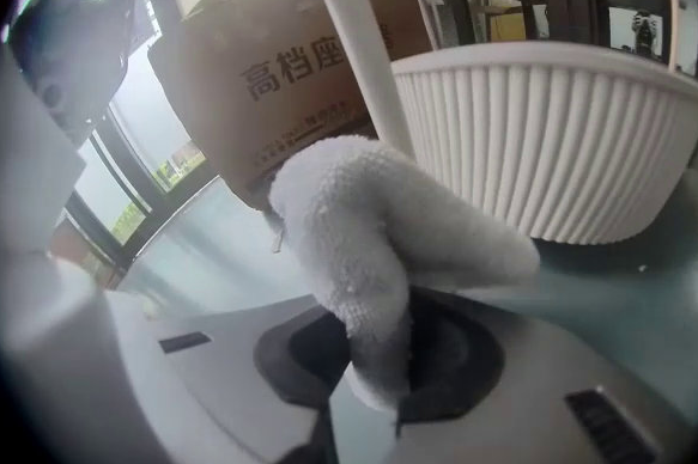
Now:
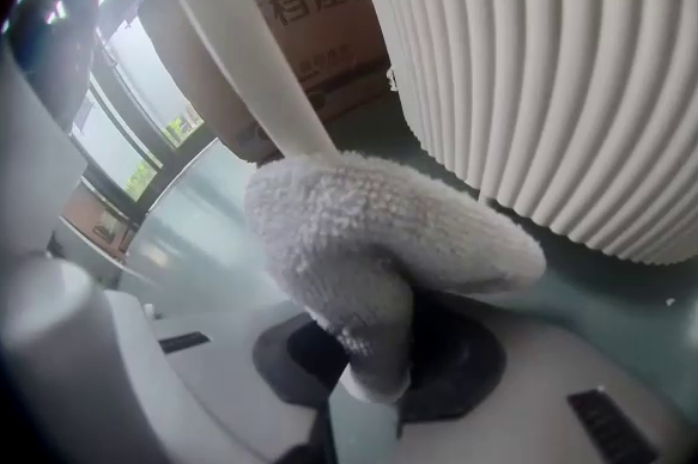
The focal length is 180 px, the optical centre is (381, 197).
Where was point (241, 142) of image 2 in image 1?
[250, 190]
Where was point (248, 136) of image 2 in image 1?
[258, 186]
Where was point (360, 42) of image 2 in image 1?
[357, 98]
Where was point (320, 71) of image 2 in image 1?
[324, 124]
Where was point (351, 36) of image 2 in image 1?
[349, 93]
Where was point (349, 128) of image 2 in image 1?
hidden
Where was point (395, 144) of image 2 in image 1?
hidden
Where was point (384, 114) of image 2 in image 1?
hidden
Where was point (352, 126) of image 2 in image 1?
hidden
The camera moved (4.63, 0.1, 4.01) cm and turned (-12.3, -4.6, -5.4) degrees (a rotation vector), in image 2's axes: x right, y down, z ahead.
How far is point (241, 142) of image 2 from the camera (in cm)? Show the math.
Same point in image 1: (250, 190)
Lens distortion: too large to triangulate
Depth by eye ≈ 34.2 cm
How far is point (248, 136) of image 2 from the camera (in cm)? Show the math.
Same point in image 1: (258, 186)
Lens distortion: too large to triangulate
Depth by eye ≈ 34.4 cm
